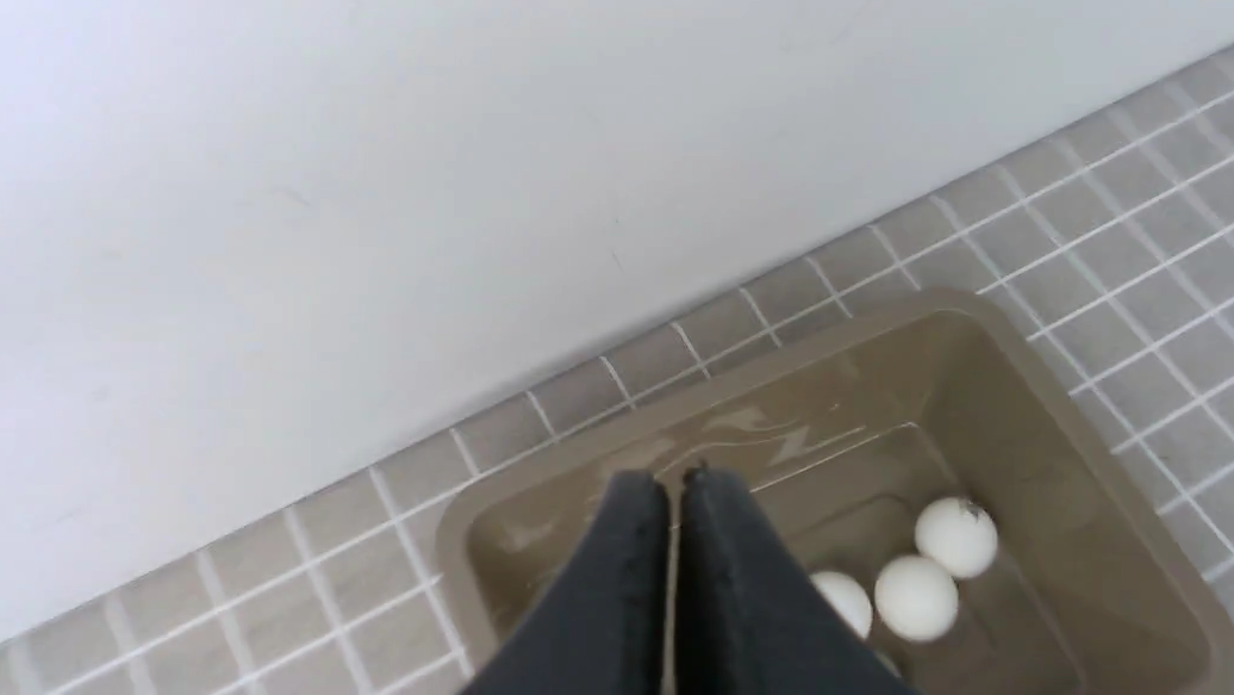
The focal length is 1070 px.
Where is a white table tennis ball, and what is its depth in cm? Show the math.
Location: (916, 589)
Edge pixels: (887, 627), (944, 571)
Apparent size = √((944 - 887)² + (627 - 571)²) = 80 px
Real size ≈ 3.8 cm
Distance = focal length · real size / apparent size = 1070 · 3.8 / 80 = 50.8 cm
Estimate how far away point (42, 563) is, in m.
0.51
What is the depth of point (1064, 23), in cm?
58.9
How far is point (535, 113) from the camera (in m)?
0.42
